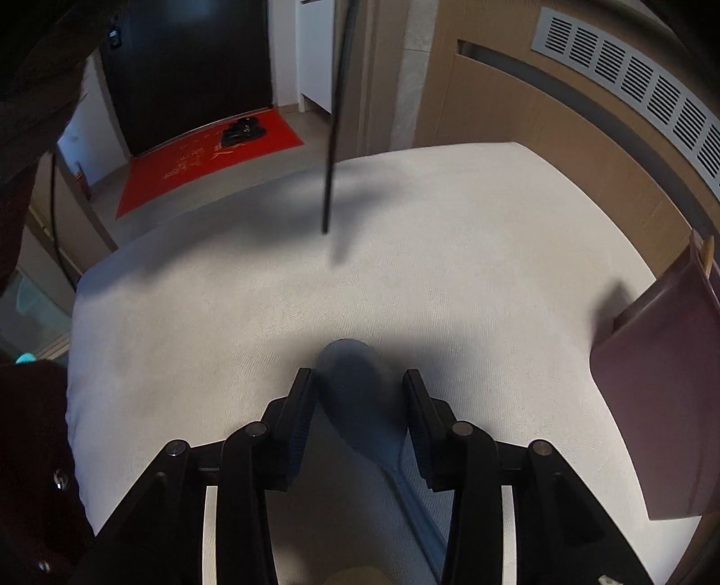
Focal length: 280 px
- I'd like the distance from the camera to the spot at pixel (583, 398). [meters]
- I'd say 0.126 m.
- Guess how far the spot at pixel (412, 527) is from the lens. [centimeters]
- It's 9.5 cm away.
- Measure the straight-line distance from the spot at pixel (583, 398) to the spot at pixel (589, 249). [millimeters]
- About 153 mm apart.
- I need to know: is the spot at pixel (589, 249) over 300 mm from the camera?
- Nope
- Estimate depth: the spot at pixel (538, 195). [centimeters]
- Approximately 22.6 cm.
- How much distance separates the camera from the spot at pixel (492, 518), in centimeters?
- 4.4 cm.
